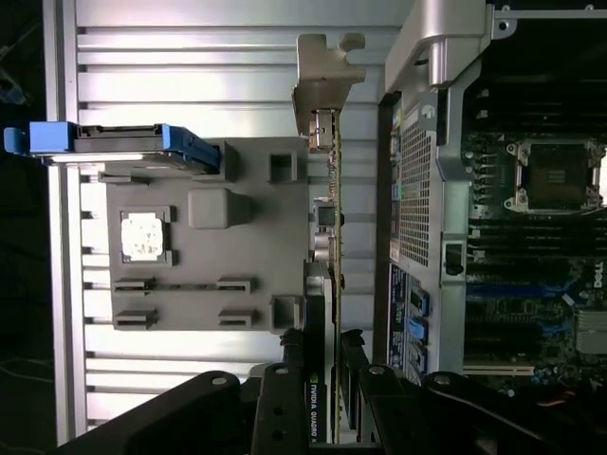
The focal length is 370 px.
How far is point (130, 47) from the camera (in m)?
0.401
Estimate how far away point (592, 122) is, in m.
0.369
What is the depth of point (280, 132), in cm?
40.2
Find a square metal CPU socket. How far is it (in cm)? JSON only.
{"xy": [144, 225], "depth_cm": 39.2}
